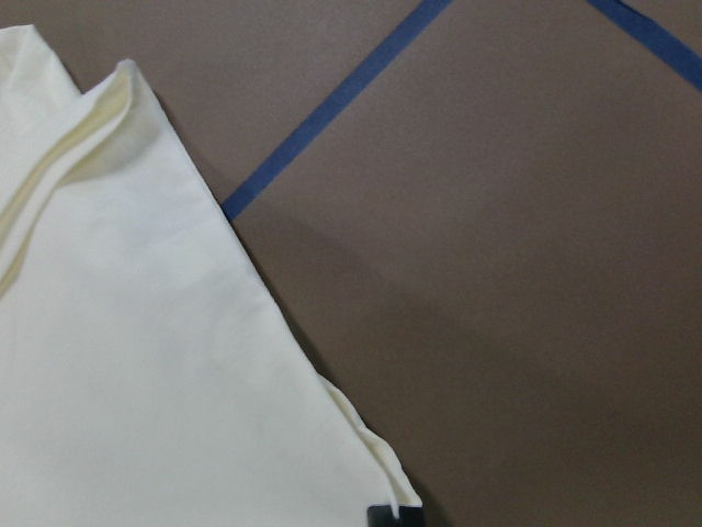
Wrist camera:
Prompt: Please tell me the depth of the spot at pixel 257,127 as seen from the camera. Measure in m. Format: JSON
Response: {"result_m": 0.239}

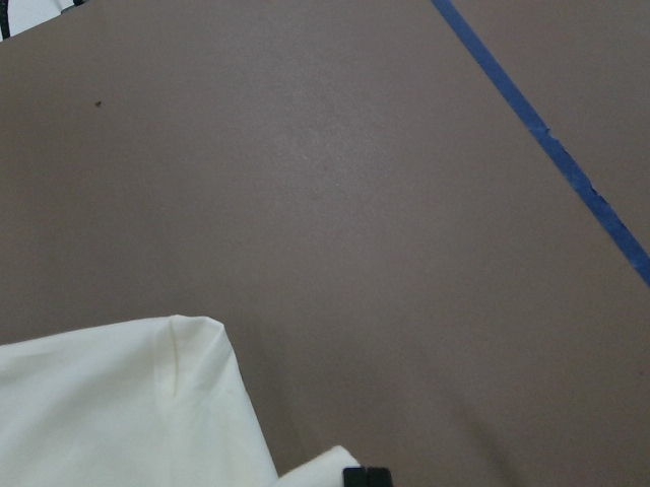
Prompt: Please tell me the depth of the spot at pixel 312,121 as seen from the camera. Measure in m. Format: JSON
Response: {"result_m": 0.273}

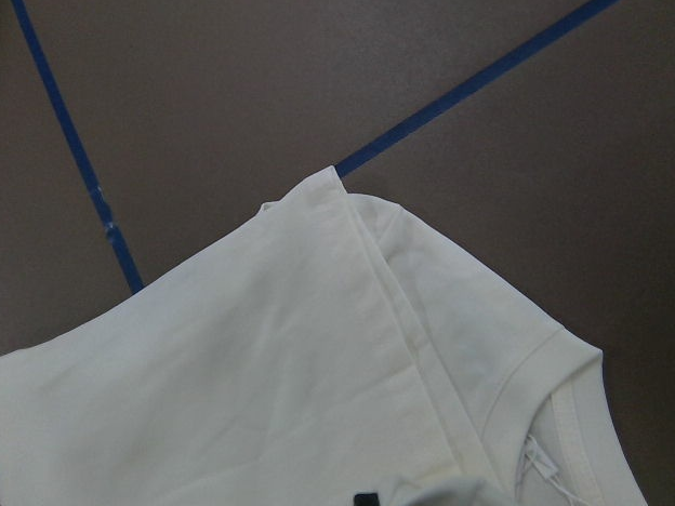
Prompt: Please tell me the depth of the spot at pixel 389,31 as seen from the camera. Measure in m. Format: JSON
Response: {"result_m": 0.334}

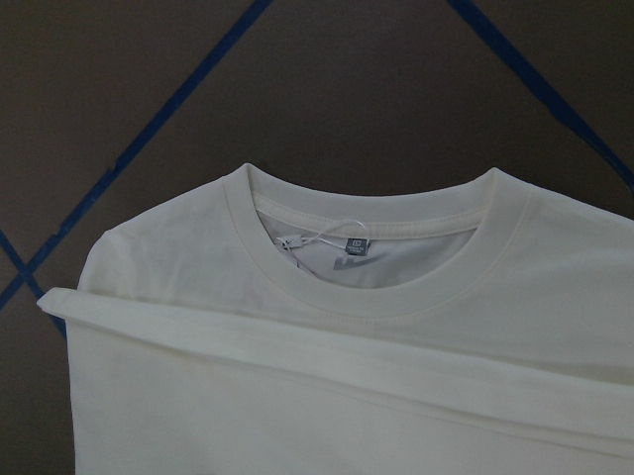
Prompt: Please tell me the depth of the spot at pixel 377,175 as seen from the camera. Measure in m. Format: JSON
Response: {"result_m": 0.302}

